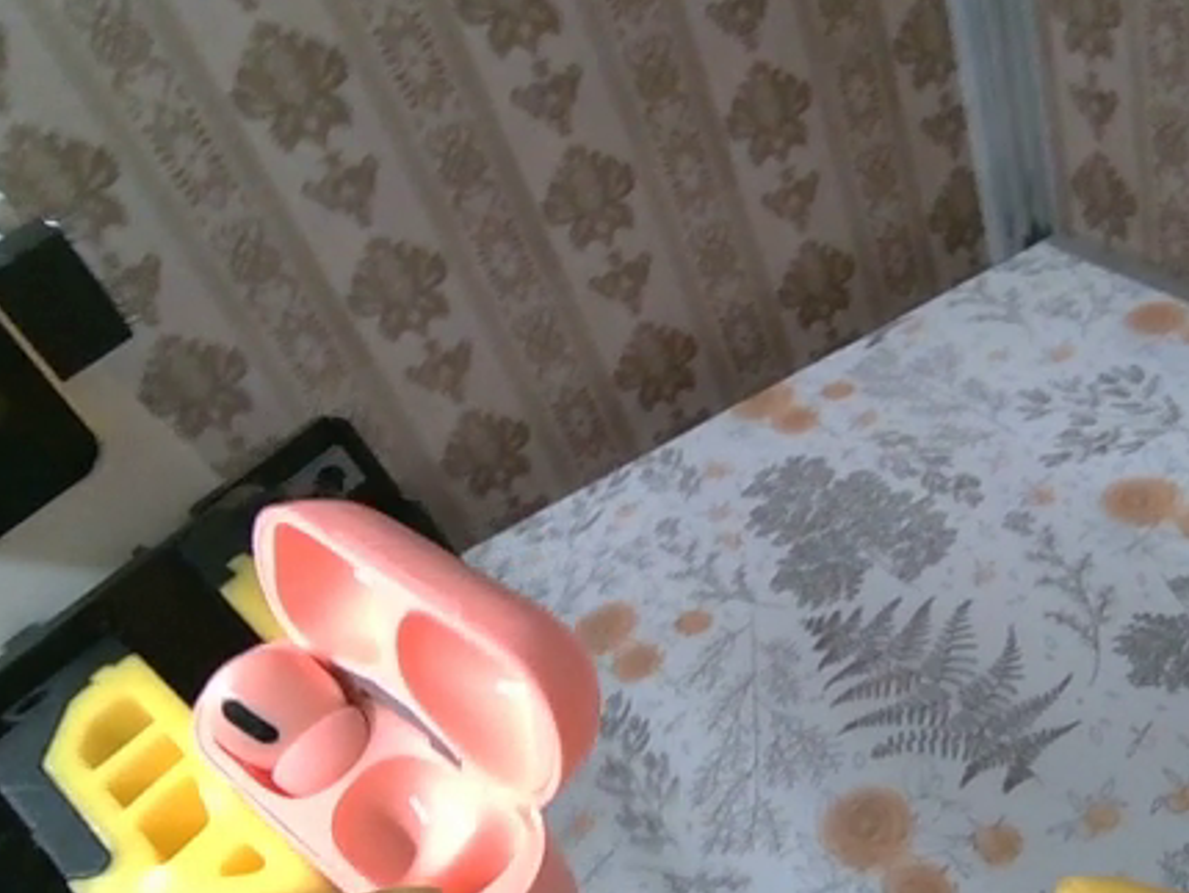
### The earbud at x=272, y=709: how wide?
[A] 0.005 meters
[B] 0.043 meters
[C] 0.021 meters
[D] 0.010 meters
C

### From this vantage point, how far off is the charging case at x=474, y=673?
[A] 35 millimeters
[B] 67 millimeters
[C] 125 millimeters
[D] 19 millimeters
C

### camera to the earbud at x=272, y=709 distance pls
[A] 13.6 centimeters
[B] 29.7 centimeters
A

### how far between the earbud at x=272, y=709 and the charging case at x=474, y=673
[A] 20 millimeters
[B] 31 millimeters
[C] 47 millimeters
B

